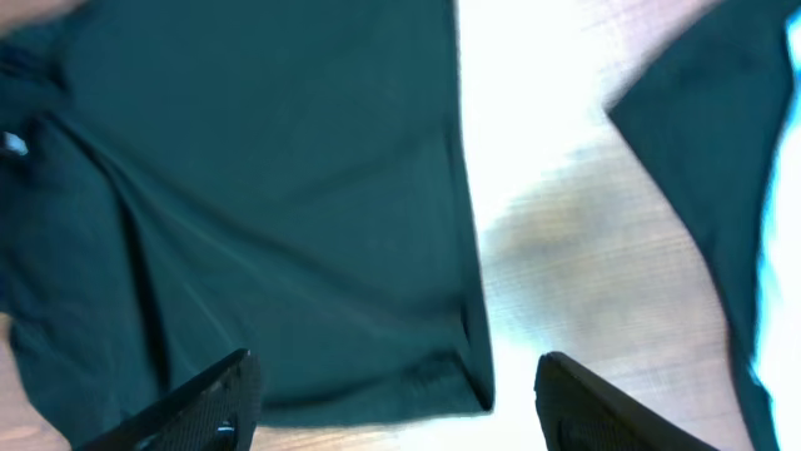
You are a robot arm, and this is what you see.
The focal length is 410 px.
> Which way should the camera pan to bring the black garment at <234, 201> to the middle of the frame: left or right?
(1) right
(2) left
2
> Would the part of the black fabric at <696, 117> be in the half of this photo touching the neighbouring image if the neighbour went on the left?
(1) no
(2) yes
1
